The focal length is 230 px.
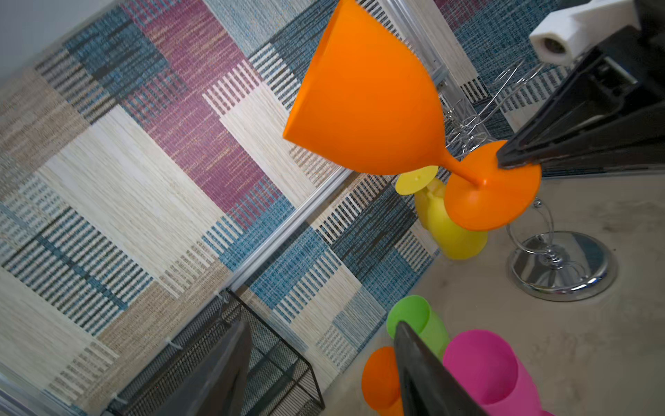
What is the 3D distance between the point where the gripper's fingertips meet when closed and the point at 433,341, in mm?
353

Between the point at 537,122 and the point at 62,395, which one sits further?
the point at 62,395

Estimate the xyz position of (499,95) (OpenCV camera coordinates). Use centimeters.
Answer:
(48.0, -26.8, 62.5)

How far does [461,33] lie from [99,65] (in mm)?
822

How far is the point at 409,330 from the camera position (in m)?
0.085

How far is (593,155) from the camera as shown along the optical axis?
147mm

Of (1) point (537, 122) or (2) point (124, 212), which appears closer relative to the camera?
(1) point (537, 122)

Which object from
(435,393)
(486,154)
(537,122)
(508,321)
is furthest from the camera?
(508,321)

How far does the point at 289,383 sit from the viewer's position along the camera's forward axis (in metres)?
0.586

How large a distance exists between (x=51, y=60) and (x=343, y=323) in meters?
0.840

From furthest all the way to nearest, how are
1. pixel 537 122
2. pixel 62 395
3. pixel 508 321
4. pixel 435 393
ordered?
1. pixel 62 395
2. pixel 508 321
3. pixel 537 122
4. pixel 435 393

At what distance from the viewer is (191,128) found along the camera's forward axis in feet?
1.707

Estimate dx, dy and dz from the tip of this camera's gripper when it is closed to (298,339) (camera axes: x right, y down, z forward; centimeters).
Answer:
(-6.2, 29.2, 52.4)

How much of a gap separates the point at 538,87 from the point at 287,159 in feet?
2.031

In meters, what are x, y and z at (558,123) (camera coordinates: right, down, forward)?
(0.172, -0.053, 0.168)

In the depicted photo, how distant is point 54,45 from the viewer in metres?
0.445

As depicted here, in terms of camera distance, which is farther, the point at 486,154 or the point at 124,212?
the point at 124,212

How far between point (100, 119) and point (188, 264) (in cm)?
33.0

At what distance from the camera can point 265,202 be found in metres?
0.581

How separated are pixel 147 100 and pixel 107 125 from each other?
0.297ft

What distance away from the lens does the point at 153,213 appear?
1.668 feet

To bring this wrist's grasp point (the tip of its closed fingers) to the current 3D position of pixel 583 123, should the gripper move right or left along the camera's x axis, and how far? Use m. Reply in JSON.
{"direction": "right", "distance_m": 0.173}

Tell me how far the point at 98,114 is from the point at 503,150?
0.671 m

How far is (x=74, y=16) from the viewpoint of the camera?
451 mm

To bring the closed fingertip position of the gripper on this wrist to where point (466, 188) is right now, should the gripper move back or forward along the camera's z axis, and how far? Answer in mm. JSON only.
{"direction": "forward", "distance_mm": 118}

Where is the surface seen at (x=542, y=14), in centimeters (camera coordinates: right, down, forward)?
(43.8, -34.7, 46.0)

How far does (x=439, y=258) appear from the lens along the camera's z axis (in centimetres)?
69.4
